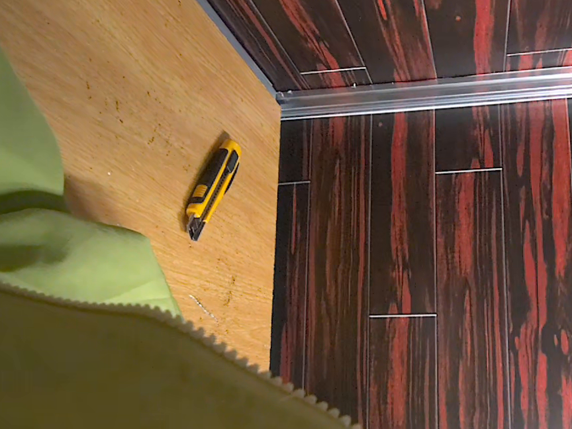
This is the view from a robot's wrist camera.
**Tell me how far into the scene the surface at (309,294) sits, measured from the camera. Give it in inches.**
30.0 in

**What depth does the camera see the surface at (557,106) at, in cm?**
67.8 cm

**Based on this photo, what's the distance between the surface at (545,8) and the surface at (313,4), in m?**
0.305 m

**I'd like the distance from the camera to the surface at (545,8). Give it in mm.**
561 mm

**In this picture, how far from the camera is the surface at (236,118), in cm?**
68.2 cm

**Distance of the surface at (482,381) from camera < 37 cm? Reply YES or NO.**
NO

